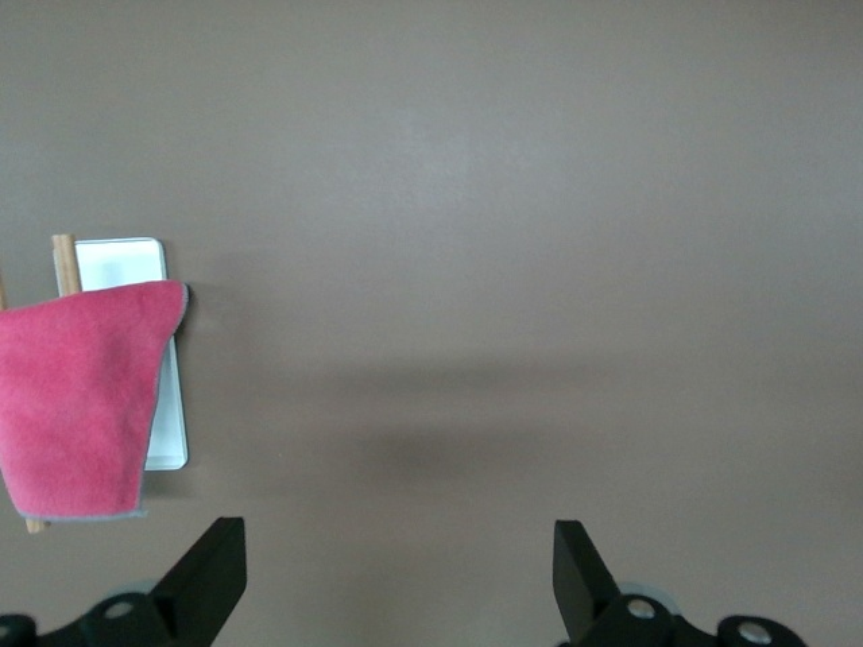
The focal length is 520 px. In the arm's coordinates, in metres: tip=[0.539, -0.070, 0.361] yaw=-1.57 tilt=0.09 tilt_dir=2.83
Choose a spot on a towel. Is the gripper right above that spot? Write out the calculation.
Towel: at (78, 353)
Going straight down, the gripper lands at: (435, 327)
Error right in the image: about -0.293 m
Error up in the image: about 0.001 m
Image right, in the arm's axes = (cos(yaw), sin(yaw)) = (cos(-1.57), sin(-1.57)) = (0.001, -1.000)
Image up, in the arm's axes = (-sin(yaw), cos(yaw)) = (1.000, 0.001)
Move = error right * image right + error up * image up = -0.293 * (0.001, -1.000) + 0.001 * (1.000, 0.001) = (0.001, 0.293) m
Goal = tip + move = (0.539, -0.070) + (0.001, 0.293) = (0.540, 0.223) m
Distance to move = sqrt(0.001^2 + 0.293^2) = 0.293 m
Lined up (within 0.02 m)? 0.293 >= 0.02, so no
